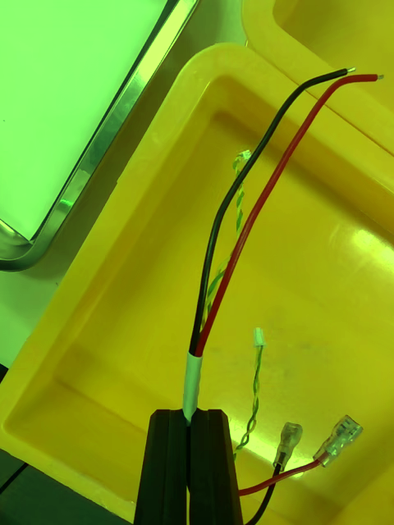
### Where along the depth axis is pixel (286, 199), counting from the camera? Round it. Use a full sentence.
The estimated depth of pixel (286, 199) from the camera is 24 cm.

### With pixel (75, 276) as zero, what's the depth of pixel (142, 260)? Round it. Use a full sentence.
Pixel (142, 260) is more remote from the camera than pixel (75, 276) by 6 cm.

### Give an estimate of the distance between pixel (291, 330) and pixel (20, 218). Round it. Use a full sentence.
In the real scene, pixel (291, 330) and pixel (20, 218) are separated by 24 cm, point to point.

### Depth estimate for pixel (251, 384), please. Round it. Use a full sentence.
Pixel (251, 384) lies at roughly 28 cm from the camera.

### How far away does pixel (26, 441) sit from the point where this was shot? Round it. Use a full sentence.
The distance between the lens and pixel (26, 441) is 23 cm.

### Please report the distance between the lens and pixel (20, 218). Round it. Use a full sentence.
As far as I can tell, pixel (20, 218) is 26 cm from the camera.

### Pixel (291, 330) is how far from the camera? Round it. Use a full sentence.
Relative to the camera, pixel (291, 330) sits at a depth of 27 cm.

